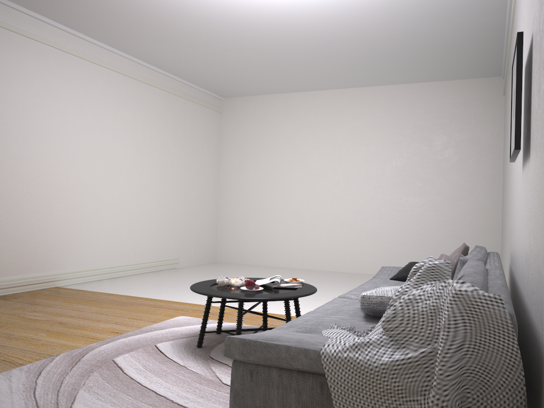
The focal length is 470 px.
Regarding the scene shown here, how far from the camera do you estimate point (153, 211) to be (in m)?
7.44

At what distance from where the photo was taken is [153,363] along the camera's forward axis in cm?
302

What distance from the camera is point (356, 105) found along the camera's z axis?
8.18 m

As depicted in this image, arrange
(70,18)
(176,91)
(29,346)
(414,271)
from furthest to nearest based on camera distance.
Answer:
1. (176,91)
2. (70,18)
3. (29,346)
4. (414,271)

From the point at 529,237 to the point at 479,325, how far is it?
0.79 m

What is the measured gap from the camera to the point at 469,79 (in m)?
7.47

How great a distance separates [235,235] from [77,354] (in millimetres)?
5919

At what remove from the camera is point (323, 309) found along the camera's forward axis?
2.72m

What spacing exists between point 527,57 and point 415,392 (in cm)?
194

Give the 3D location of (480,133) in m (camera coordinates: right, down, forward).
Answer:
(2.98, -1.12, 7.38)

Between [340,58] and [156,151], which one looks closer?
[340,58]

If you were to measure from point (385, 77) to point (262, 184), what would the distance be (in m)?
2.95

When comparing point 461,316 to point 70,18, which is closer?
point 461,316

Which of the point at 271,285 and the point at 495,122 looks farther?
the point at 495,122

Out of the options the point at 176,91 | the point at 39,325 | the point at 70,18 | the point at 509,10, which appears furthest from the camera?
the point at 176,91

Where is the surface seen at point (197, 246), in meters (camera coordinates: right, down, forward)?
(-1.70, 0.77, 8.60)

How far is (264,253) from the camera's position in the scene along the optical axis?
28.9ft

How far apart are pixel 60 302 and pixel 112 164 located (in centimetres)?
233

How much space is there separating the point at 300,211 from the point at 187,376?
5.86 m

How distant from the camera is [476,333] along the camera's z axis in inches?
61.7

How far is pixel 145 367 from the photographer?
9.64 ft

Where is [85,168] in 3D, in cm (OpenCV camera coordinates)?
(-269, -48, 618)

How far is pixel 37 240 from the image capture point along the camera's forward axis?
218 inches
